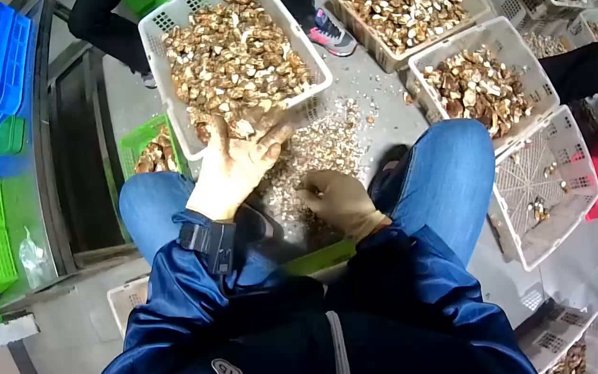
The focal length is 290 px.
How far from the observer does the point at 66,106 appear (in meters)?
0.89

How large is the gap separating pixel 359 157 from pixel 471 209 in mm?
519

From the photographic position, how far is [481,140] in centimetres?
35.3

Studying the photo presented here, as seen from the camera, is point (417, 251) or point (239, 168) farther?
point (239, 168)

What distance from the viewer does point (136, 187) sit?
0.43 m

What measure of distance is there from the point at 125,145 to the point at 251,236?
1.830 feet

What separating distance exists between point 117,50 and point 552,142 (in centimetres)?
154.0

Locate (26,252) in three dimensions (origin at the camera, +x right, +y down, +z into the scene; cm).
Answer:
(-58.3, 13.7, 40.7)

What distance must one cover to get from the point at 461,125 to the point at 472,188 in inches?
3.63

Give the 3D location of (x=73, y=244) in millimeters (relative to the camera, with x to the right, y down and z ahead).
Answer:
(-841, 211, 835)

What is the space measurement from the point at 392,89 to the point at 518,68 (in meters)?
0.52

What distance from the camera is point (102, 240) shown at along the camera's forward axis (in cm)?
94.4

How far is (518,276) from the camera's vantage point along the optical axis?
2.422 feet

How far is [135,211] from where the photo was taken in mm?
420

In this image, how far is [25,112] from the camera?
46.8cm

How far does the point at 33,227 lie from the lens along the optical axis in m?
0.46

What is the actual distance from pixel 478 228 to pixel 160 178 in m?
0.51

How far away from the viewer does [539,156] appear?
2.526 ft

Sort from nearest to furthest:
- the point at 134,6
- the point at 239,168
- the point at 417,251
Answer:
1. the point at 417,251
2. the point at 239,168
3. the point at 134,6

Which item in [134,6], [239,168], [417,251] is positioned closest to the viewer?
[417,251]

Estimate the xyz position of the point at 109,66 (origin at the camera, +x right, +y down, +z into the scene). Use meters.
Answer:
(-0.796, -0.523, 0.974)
